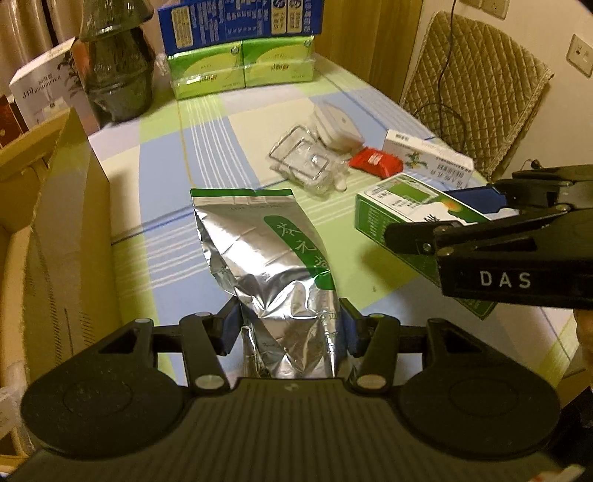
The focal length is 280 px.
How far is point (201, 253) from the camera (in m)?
0.26
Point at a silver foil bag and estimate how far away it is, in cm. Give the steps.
Pixel: (264, 251)
Edges: (229, 292), (327, 265)
Apparent size = sqrt((327 - 229)^2 + (292 - 265)^2) = 102 px
Actual size: about 5.4 cm
Distance from the camera = focal length * actual size / apparent size = 280 * 5.4 / 102 = 14.8 cm
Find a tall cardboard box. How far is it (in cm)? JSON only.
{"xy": [58, 301], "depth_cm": 12.1}
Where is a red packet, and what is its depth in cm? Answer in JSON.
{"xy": [377, 163], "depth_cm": 31.6}
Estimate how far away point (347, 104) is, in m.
0.43
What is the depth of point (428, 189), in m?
0.18
